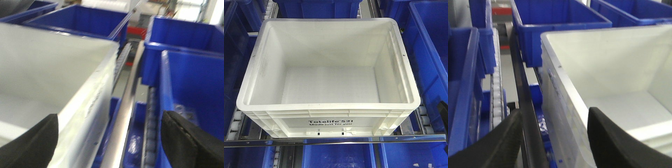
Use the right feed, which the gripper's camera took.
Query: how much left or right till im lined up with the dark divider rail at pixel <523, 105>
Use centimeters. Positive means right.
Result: -8.3
